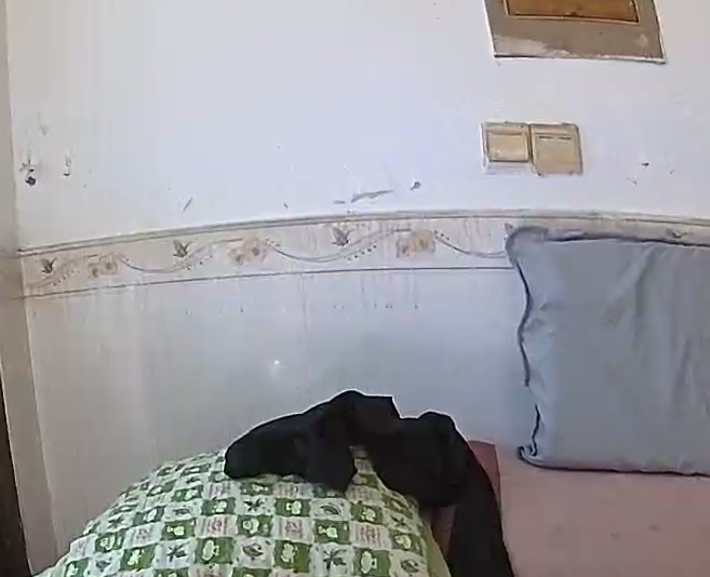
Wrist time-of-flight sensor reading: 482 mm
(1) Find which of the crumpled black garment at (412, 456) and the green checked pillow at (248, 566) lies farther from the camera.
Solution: My answer is the crumpled black garment.
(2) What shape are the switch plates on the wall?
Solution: The switch plates are roughly square.
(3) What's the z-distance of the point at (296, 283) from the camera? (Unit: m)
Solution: Roughly 1.177 m from the viewpoint.
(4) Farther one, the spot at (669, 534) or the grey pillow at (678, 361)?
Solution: It's the grey pillow.
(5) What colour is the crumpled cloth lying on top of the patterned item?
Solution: The crumpled cloth is black.
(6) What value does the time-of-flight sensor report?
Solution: 482 mm
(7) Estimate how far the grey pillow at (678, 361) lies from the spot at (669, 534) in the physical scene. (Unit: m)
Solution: 0.266 m
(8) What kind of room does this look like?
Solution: It looks like a bedroom, with pillows and bedding against a wall.
